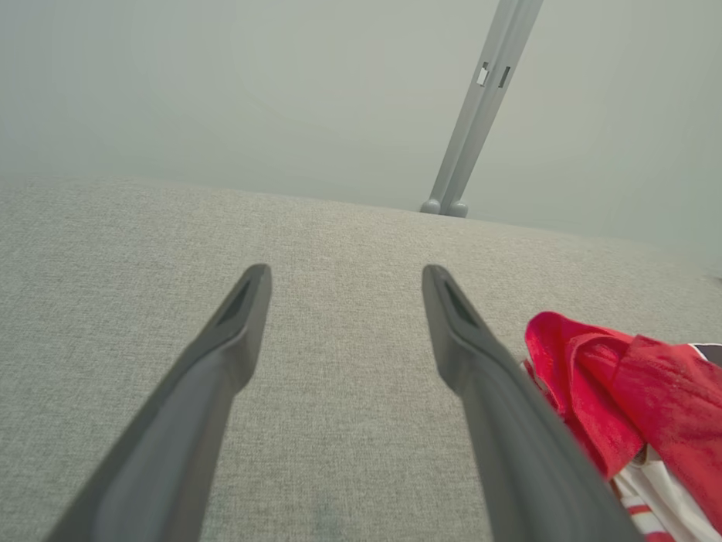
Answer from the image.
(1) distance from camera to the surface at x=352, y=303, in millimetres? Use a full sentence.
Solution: From where the picture was taken, the surface at x=352, y=303 is about 273 mm away.
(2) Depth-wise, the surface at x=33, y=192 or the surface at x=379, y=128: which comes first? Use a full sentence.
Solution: Looking at the surface at x=33, y=192 and the surface at x=379, y=128, what sits nearer the lens is the surface at x=33, y=192.
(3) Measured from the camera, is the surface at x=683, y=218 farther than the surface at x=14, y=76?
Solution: Yes.
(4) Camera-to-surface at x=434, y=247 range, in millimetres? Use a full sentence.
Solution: Measured from the camera, the surface at x=434, y=247 is 367 mm away.
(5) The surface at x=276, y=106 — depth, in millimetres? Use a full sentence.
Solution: Looking through the camera, the surface at x=276, y=106 is about 619 mm away.
